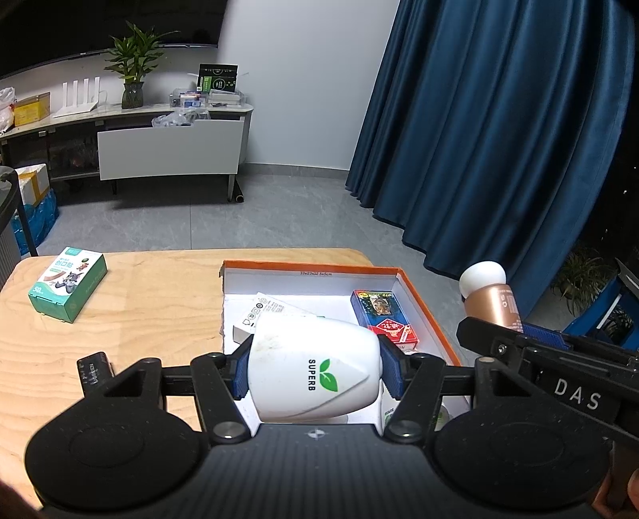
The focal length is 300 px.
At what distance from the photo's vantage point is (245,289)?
34.7 centimetres

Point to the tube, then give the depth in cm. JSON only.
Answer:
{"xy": [493, 298], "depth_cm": 15.8}

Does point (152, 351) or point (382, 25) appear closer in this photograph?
point (152, 351)

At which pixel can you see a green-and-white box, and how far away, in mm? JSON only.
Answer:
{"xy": [67, 288], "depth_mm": 249}

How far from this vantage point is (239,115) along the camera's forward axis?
3.671 feet

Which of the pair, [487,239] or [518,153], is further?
[487,239]

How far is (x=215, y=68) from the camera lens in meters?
1.13

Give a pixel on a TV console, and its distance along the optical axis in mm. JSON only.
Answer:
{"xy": [167, 147], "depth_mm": 984}

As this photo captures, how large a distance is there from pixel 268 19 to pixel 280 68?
0.995ft

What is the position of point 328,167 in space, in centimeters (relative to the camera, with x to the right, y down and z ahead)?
(7.1, -66.5, 180.4)

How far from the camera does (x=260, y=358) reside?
0.359 feet

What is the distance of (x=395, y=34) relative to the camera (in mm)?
1175

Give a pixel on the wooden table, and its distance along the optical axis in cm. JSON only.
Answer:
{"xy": [132, 311], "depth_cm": 29.2}

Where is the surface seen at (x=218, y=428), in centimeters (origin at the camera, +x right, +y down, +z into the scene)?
(-2.3, 3.6, 6.0)

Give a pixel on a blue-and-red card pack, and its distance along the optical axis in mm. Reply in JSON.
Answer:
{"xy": [383, 317], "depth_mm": 347}

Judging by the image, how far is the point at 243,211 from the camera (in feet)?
4.35

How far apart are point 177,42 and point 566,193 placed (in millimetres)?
1698

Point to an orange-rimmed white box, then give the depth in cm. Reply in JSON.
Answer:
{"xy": [312, 266], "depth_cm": 35.1}

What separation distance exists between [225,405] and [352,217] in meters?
1.50

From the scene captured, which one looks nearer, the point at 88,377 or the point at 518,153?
the point at 88,377

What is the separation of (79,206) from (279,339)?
1.50 metres

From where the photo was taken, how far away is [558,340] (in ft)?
0.45

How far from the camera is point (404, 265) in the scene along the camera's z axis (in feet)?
4.16
